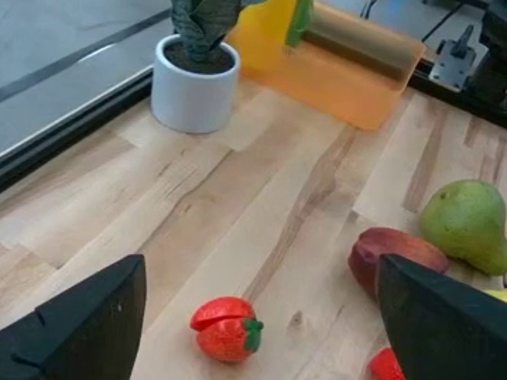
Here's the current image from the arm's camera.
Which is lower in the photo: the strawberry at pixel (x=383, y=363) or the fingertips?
the strawberry at pixel (x=383, y=363)

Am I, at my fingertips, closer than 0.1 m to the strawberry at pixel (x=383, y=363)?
nope

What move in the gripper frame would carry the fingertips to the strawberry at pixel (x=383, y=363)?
right 0.109 m, then down 0.181 m, then forward 0.179 m

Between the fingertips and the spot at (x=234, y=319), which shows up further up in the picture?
the fingertips

